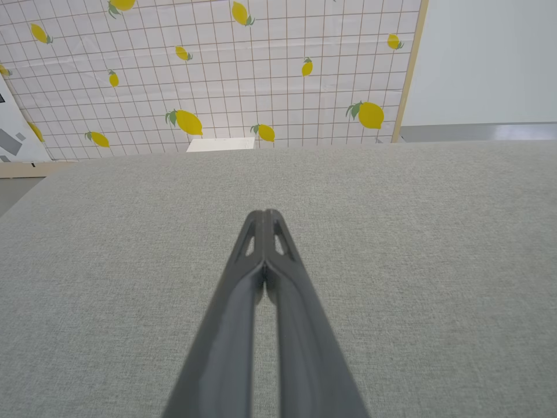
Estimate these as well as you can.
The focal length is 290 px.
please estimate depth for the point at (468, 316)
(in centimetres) 22.2 cm
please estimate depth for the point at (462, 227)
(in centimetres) 29.1 cm
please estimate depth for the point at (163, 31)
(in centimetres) 74.2 cm
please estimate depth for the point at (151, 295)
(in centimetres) 23.8 cm
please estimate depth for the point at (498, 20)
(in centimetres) 89.1 cm
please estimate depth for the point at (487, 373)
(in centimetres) 19.5 cm
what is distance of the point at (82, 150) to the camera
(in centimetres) 99.2 cm
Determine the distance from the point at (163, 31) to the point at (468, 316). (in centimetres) 90.6 cm
